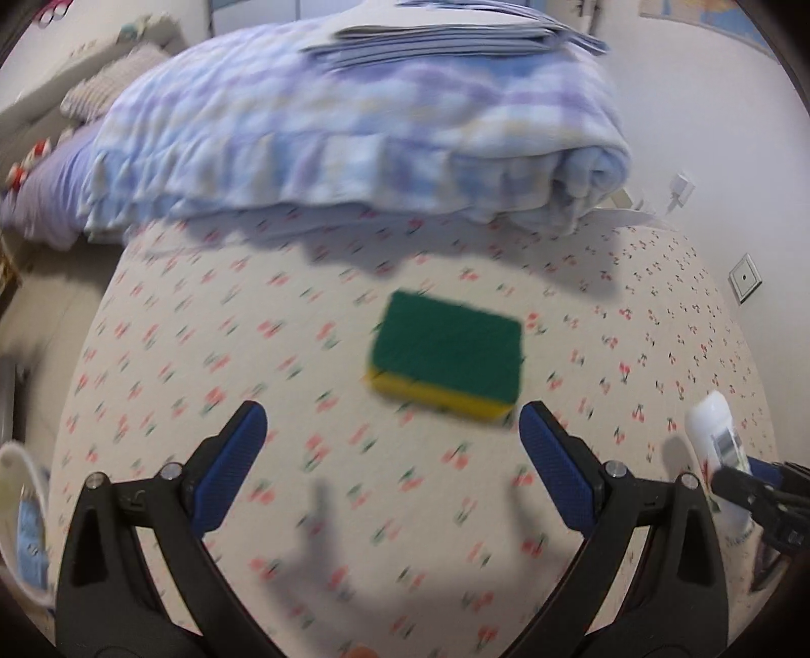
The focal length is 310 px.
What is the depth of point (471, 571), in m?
0.124
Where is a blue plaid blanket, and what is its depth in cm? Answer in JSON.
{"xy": [240, 122], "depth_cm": 20.1}
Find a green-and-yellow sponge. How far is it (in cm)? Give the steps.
Position in the image: (456, 357)
Edge pixels: (377, 337), (519, 374)
Size in the image = sqrt((519 - 377)^2 + (374 - 337)^2) = 147 px
True size ≈ 8.4 cm
Distance = focal length * true size / size in the image = 310 * 8.4 / 147 = 17.7 cm
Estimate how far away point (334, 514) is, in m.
0.142
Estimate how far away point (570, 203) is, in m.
0.208
